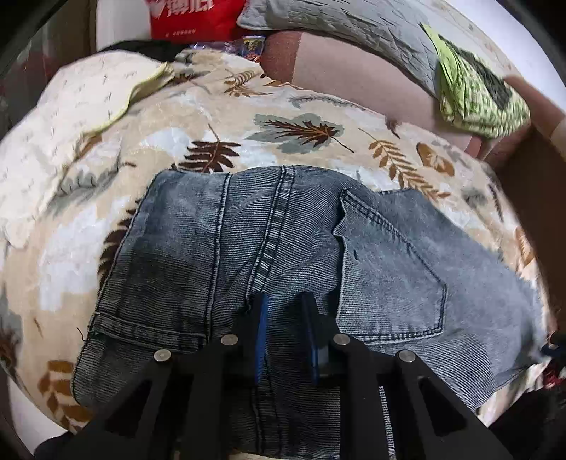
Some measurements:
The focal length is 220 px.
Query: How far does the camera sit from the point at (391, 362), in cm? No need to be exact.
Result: Depth: 6 centimeters.
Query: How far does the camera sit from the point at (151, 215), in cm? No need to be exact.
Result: Depth: 13 centimeters.
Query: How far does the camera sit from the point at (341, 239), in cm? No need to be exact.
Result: Depth: 13 centimeters.
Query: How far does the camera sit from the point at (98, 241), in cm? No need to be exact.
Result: Depth: 12 centimeters.
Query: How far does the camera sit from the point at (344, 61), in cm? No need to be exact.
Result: Depth: 41 centimeters.
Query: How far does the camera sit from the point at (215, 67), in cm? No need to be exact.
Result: Depth: 38 centimeters.
